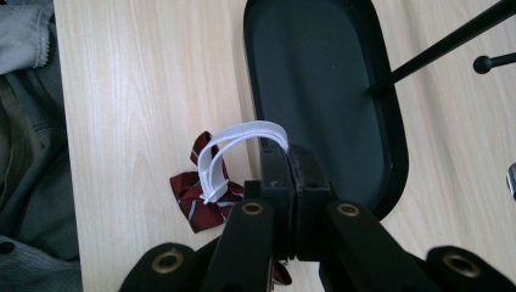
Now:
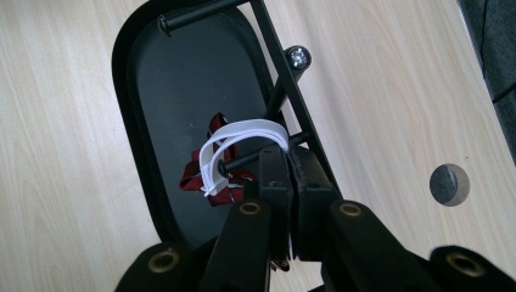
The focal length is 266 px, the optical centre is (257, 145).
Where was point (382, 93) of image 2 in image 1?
[469, 88]
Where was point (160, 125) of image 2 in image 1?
[270, 83]
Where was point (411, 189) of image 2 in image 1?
[490, 179]
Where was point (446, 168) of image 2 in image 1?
out of view
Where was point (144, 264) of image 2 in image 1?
on the gripper
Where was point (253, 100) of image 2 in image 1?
[358, 73]
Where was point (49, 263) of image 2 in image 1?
[145, 198]
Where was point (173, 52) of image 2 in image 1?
[290, 19]
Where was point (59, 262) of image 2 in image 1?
[155, 199]
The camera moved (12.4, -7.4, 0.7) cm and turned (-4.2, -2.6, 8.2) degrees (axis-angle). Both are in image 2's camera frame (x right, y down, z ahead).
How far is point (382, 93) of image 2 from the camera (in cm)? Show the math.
Same point in image 1: (469, 88)
Lens distortion: small
Without the rotation = (469, 88) rotated by (4.2, 2.6, -8.2) degrees = (482, 32)
Disparity in x = 482 - 382 = 100 px
Pixels from centre = 482 - 257 = 225 px
Depth = (focal length · move right - pixels from centre · move ahead) / disparity = (266 · 12.4 - 225 · 0.7) / 100 = (3298.4 - 157.5) / 100 = 3140.9 / 100 = 31.4 cm
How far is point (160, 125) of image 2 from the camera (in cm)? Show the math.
Same point in image 1: (270, 83)
Lens distortion: small
Without the rotation = (270, 83) rotated by (4.2, 2.6, -8.2) degrees = (272, 60)
Disparity in x = 272 - 160 = 112 px
Pixels from centre = 272 - 257 = 15 px
Depth = (focal length · move right - pixels from centre · move ahead) / disparity = (266 · 12.4 - 15 · 0.7) / 112 = (3298.4 - 10.5) / 112 = 3287.9 / 112 = 29.4 cm
